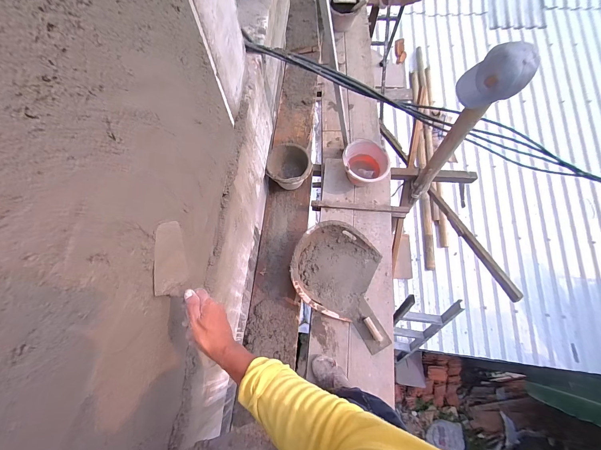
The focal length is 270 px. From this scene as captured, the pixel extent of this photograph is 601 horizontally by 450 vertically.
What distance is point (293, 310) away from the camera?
1362 mm

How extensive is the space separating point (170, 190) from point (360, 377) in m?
1.142

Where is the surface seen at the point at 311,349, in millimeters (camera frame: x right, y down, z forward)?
(50, 584, 1266)

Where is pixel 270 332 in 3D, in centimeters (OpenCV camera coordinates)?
(-14.4, 51.7, 128.9)

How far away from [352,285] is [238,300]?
59.7 centimetres

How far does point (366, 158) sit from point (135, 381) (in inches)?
54.33

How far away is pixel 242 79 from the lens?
1010 millimetres

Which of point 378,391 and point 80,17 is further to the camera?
point 378,391

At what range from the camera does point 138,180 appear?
1.433 ft

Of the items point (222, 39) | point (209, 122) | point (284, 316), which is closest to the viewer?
point (209, 122)

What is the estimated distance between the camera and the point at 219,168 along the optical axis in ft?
2.581

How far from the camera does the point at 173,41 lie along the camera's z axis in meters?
0.513

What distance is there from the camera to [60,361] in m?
0.315

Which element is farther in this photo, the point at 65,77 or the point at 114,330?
the point at 114,330

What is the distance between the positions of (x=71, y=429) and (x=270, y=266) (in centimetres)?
112.5

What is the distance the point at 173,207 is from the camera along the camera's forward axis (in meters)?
0.546

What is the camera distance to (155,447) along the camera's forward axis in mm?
537

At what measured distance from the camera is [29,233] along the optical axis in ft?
0.913

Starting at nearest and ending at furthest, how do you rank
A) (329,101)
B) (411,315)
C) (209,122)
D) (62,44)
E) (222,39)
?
(62,44) < (209,122) < (222,39) < (329,101) < (411,315)

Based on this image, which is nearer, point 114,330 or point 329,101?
point 114,330

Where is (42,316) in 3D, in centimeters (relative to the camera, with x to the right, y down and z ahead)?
(-28.0, 9.9, 29.2)

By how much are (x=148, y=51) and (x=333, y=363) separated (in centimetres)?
124.0

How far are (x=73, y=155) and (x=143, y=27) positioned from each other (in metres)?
0.253
